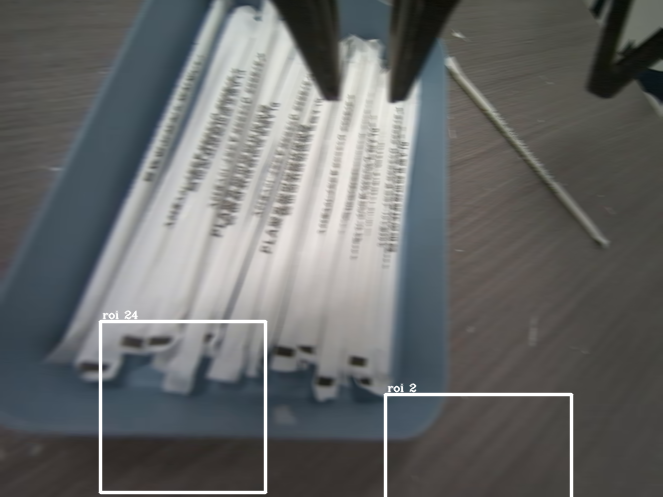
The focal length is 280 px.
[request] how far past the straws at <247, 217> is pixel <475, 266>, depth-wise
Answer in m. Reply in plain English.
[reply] Relative to the straws at <247, 217>, pixel <475, 266> is further back by 0.048 metres.
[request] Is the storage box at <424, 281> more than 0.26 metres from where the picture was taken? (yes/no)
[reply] No
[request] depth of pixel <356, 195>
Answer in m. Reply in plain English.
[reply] Pixel <356, 195> lies at roughly 0.191 metres from the camera.
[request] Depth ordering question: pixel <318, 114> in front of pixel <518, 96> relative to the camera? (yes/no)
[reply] Yes
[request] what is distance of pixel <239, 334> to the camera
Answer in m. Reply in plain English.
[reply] From where the picture was taken, pixel <239, 334> is about 0.152 metres away.
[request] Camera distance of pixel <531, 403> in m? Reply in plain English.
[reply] Along the camera's viewing axis, pixel <531, 403> is 0.197 metres out.
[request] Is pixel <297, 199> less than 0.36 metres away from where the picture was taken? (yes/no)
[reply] Yes
